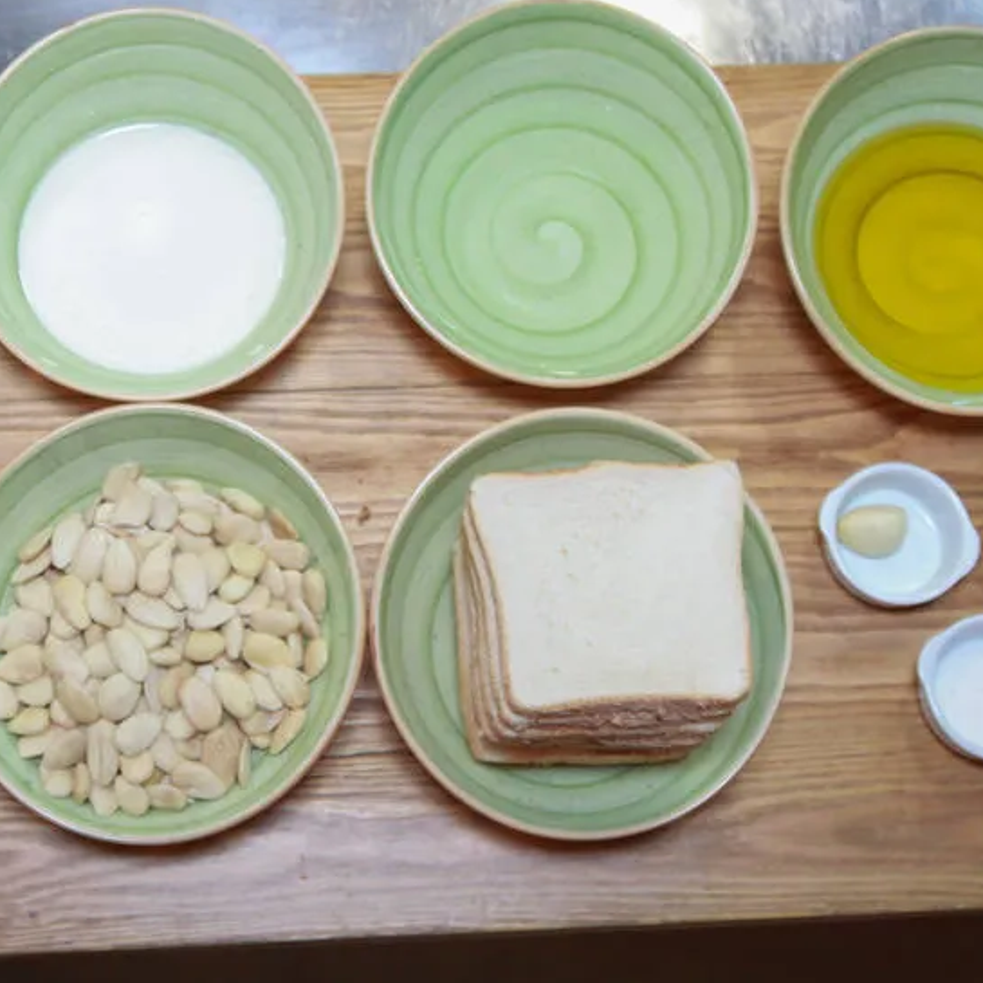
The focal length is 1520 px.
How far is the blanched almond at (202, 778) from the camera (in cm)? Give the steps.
Edge pixels: (178, 763), (218, 798)
True size ~ 2.0 cm
Size in the image = sqrt((218 - 178)**2 + (798 - 763)**2) = 53 px
Distance = focal length * true size / size in the image = 1520 * 2.0 / 53 = 57.4 cm
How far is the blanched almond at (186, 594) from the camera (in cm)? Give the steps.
Edge pixels: (195, 554), (189, 624)
True size ~ 2.7 cm
Size in the image = sqrt((195 - 189)**2 + (624 - 554)**2) = 70 px
Distance = focal length * true size / size in the image = 1520 * 2.7 / 70 = 58.6 cm
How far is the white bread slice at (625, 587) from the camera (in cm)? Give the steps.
Edge pixels: (463, 524), (744, 524)
True size ~ 10.2 cm
Size in the image = 744 - 463 = 281 px
Distance = focal length * true size / size in the image = 1520 * 10.2 / 281 = 55.2 cm
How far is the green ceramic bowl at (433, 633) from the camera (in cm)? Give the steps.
Edge pixels: (581, 408), (581, 842)
True size ~ 16.6 cm
Size in the image = 842 - 408 = 434 px
Distance = focal length * true size / size in the image = 1520 * 16.6 / 434 = 58.1 cm
